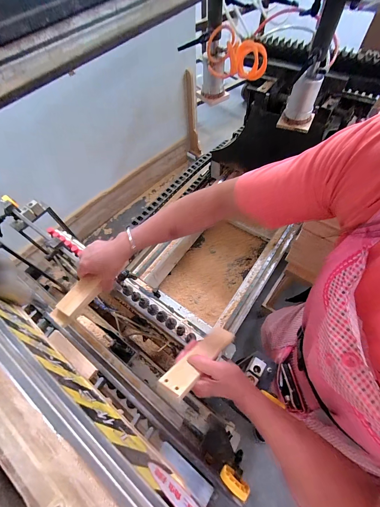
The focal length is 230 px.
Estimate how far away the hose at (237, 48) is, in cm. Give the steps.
Edge pixels: (206, 52), (267, 53)
Real span ≈ 18.6 cm
Span in pixels = √((267 - 206)² + (53 - 52)²) = 61 px
Distance from the camera = focal length · real span / span in pixels = 230 · 18.6 / 61 = 70.1 cm
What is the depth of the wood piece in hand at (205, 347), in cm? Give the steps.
Edge pixels: (223, 329), (168, 392)
Real span ≈ 14.8 cm
Span in pixels = √((223 - 168)² + (392 - 329)²) = 84 px
Distance from the camera = focal length · real span / span in pixels = 230 · 14.8 / 84 = 40.5 cm
